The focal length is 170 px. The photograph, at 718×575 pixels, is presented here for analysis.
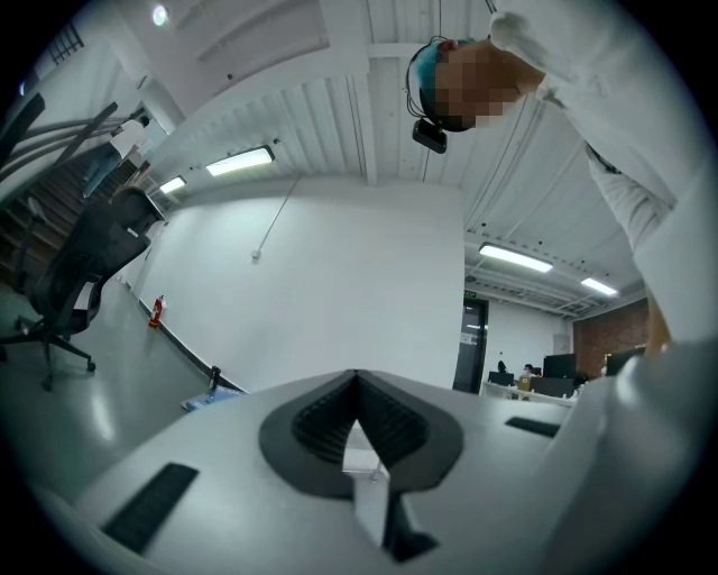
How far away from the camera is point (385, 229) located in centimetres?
144.1

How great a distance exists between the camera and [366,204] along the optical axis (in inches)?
61.70

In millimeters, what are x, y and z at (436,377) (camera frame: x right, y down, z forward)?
(526, 614, 1015)

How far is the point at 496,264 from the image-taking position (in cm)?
253.9

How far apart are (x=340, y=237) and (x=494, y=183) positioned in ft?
5.689

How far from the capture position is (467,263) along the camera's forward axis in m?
2.670

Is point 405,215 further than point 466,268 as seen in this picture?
No

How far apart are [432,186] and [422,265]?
99.1 centimetres

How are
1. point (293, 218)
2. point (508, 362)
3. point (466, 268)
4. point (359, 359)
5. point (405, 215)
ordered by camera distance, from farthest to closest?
point (508, 362) → point (466, 268) → point (293, 218) → point (405, 215) → point (359, 359)

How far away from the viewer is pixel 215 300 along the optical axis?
142.9cm

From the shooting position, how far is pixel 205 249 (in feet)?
5.586

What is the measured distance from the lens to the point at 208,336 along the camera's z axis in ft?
4.295

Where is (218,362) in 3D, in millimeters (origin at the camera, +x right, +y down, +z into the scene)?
(-1294, 684, 1214)

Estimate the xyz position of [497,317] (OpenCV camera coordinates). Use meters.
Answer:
(3.339, 0.718, 3.413)

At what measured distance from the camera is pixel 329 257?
141.1cm

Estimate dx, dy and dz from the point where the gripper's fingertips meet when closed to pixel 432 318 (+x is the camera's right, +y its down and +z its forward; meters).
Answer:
(0.515, 0.168, 1.041)

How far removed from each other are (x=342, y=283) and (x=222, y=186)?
2.922 meters

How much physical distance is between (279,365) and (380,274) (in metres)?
1.051

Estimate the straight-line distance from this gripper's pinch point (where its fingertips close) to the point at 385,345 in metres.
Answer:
1.089

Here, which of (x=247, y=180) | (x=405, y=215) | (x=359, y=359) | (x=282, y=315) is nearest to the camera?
(x=359, y=359)

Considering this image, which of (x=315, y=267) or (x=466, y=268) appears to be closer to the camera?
(x=315, y=267)

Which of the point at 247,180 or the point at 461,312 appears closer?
the point at 461,312

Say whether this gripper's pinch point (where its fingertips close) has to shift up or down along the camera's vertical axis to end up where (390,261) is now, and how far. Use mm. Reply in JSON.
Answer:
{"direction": "up", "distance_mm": 266}

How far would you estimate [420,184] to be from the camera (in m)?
1.606

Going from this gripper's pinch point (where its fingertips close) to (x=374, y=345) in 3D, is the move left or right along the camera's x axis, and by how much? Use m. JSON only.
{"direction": "right", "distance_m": 0.093}

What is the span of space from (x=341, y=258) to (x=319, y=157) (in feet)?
4.343

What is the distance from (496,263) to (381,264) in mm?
2550
